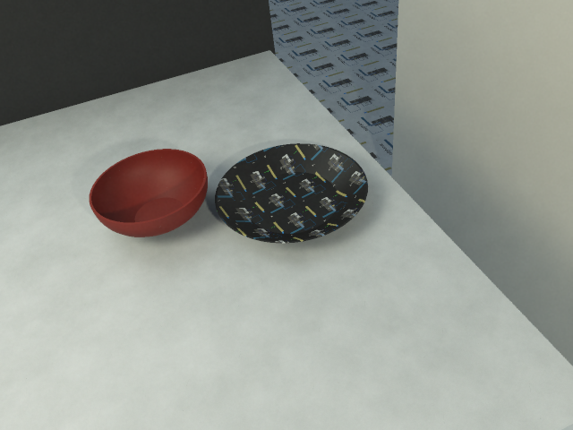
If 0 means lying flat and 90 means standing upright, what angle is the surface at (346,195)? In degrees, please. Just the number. 32
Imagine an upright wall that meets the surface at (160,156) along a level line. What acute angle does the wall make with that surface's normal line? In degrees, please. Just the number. 83
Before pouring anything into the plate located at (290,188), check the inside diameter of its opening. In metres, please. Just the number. 0.222
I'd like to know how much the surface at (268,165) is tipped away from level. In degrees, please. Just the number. 32
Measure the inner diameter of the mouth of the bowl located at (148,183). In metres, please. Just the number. 0.165
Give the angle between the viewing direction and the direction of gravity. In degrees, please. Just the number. 48
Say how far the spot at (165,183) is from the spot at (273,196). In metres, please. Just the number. 0.179
